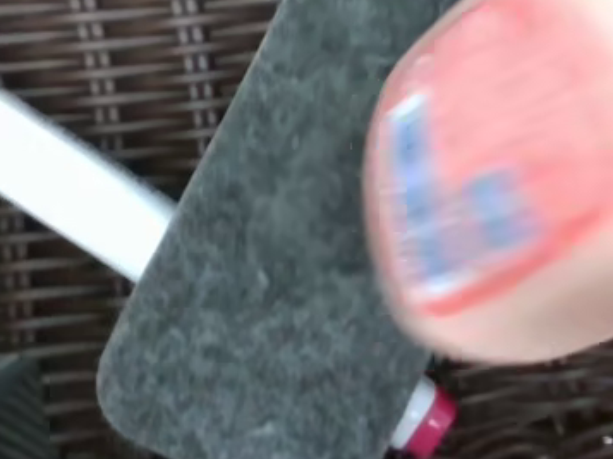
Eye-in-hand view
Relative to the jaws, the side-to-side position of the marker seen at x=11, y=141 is 7 centimetres left.
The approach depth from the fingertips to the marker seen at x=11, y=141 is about 7 centimetres.
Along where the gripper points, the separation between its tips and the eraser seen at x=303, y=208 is 6 centimetres.
